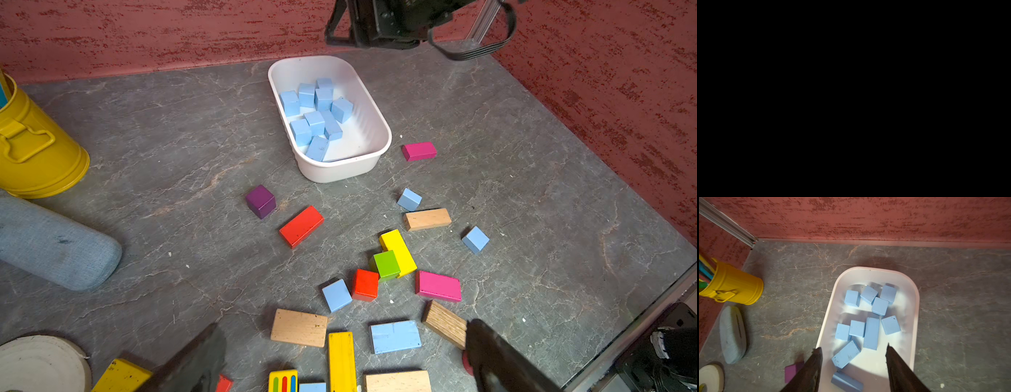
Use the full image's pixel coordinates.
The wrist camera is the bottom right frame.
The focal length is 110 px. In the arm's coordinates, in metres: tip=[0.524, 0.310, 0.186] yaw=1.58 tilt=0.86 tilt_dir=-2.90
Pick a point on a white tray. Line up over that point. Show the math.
White tray: pixel (917, 305)
Going straight down, the gripper lands at: (871, 344)
Error right in the image ~ 0.087 m
Error up in the image ~ 0.062 m
Image right, in the arm's axes = (cos(yaw), sin(yaw)) = (cos(1.58), sin(1.58)) = (-0.009, 1.000)
Image up, in the arm's axes = (-sin(yaw), cos(yaw)) = (-1.000, -0.009)
Move = error right * image right + error up * image up = 0.087 * (-0.009, 1.000) + 0.062 * (-1.000, -0.009) = (-0.063, 0.086) m
Goal = tip + move = (0.524, 0.310) + (-0.063, 0.086) = (0.461, 0.396) m
Distance to move = sqrt((-0.063)**2 + 0.086**2) = 0.107 m
Lined up before the move (within 0.02 m)? 0.107 >= 0.02, so no
